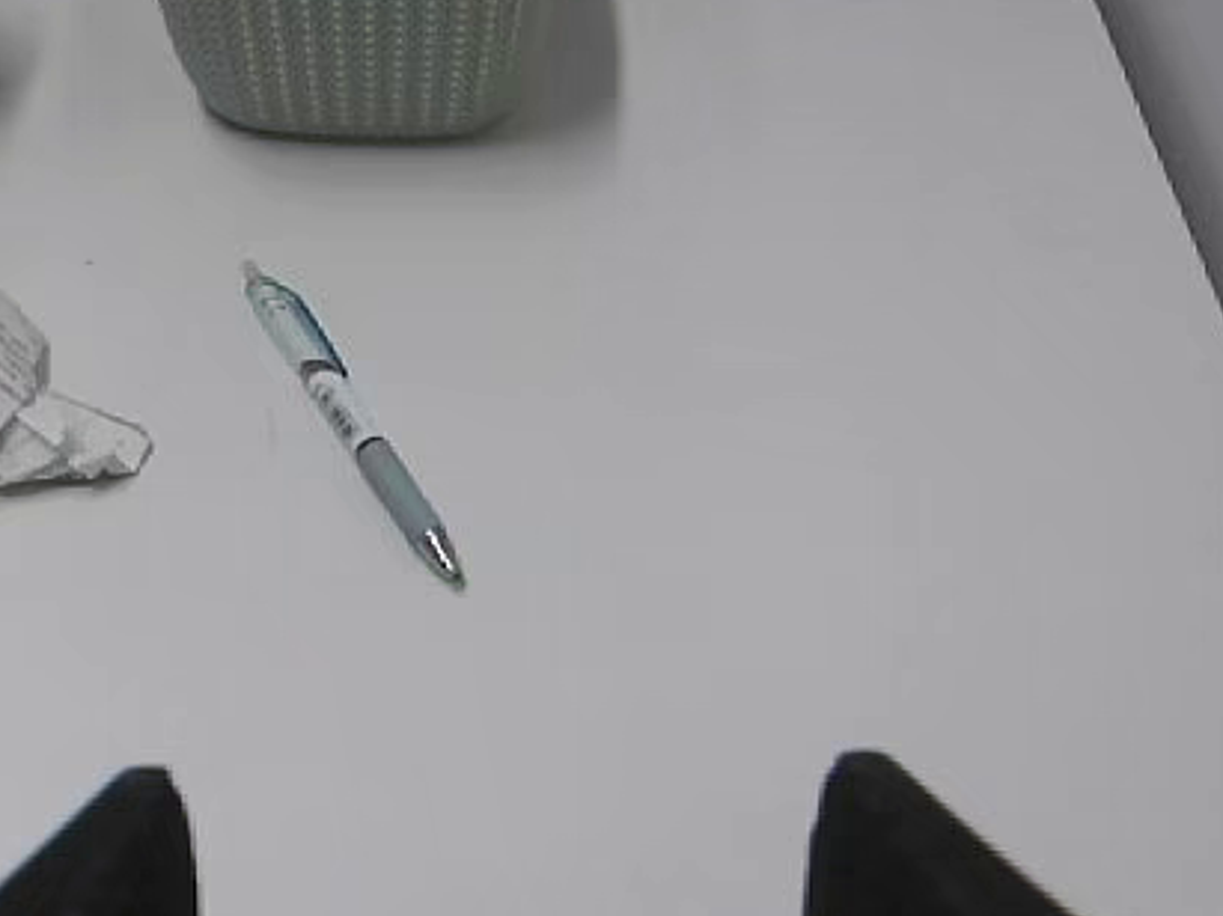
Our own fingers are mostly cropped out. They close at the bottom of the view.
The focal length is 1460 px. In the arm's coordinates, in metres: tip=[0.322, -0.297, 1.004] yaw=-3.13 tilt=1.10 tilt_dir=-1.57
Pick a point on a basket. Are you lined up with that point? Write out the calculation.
Basket: at (364, 25)
Where the gripper would land if lowered vertically: below the picture
Offset right in the picture: about -0.037 m
Offset up in the picture: about 0.393 m
Picture right, in the arm's axes = (cos(yaw), sin(yaw)) = (cos(-3.13), sin(-3.13)) = (-1.000, -0.012)
Picture up, in the arm's axes = (-sin(yaw), cos(yaw)) = (0.012, -1.000)
Move = offset right * picture right + offset up * picture up = -0.037 * (-1.000, -0.012) + 0.393 * (0.012, -1.000) = (0.042, -0.393) m
New position = tip + move = (0.322, -0.297) + (0.042, -0.393) = (0.364, -0.690) m
Distance to move = sqrt(0.042^2 + (-0.393)^2) = 0.395 m
Lined up (within 0.02 m)? 0.395 >= 0.02, so no
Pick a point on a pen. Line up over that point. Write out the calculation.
Pen: at (278, 307)
Where the gripper would land if lowered vertically: below the picture
Offset right in the picture: about -0.063 m
Offset up in the picture: about 0.311 m
Picture right, in the arm's axes = (cos(yaw), sin(yaw)) = (cos(-3.13), sin(-3.13)) = (-1.000, -0.012)
Picture up, in the arm's axes = (-sin(yaw), cos(yaw)) = (0.012, -1.000)
Move = offset right * picture right + offset up * picture up = -0.063 * (-1.000, -0.012) + 0.311 * (0.012, -1.000) = (0.067, -0.310) m
New position = tip + move = (0.322, -0.297) + (0.067, -0.310) = (0.389, -0.607) m
Distance to move = sqrt(0.067^2 + (-0.310)^2) = 0.317 m
Lined up to begin with (within 0.02 m)? 0.317 >= 0.02, so no
